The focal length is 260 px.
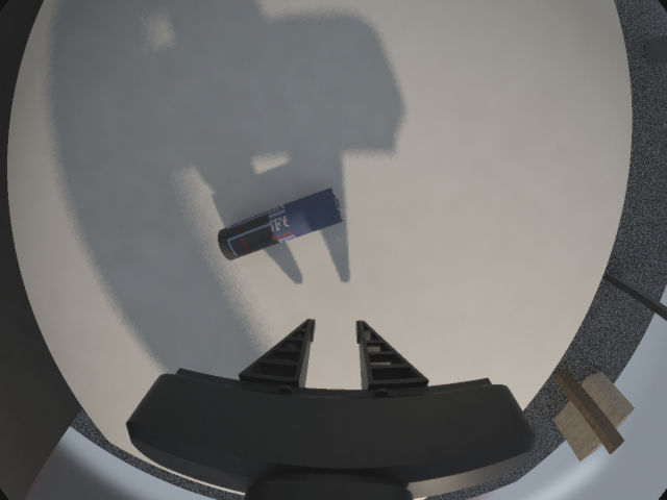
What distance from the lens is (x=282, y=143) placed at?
12.5 cm

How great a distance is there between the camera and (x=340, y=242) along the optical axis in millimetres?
143

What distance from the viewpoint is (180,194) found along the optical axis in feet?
0.432

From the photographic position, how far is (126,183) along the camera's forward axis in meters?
0.127

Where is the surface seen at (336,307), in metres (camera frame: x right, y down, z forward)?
(0.002, 0.036, 0.157)

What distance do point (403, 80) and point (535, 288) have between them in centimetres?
17.8

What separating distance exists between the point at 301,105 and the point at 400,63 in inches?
2.37

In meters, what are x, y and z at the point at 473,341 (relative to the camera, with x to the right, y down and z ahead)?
(0.110, 0.072, 0.171)

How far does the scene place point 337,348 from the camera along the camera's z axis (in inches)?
6.61

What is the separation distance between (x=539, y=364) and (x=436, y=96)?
27.2 centimetres

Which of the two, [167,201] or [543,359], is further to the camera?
[543,359]

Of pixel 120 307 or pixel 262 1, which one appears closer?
pixel 262 1

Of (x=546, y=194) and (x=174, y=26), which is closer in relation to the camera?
(x=174, y=26)

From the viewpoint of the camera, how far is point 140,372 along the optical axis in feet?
0.605

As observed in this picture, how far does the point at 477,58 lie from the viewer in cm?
10.6

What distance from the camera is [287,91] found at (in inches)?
4.54

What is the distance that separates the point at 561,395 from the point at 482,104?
2.899m

